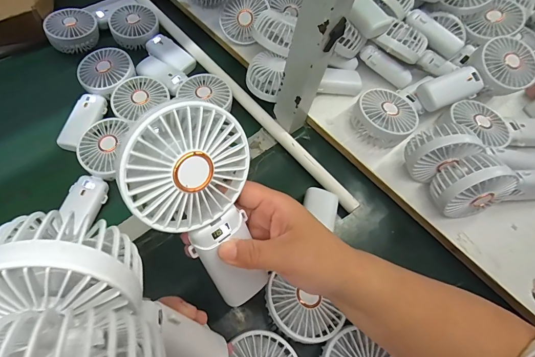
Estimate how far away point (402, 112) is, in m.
0.466
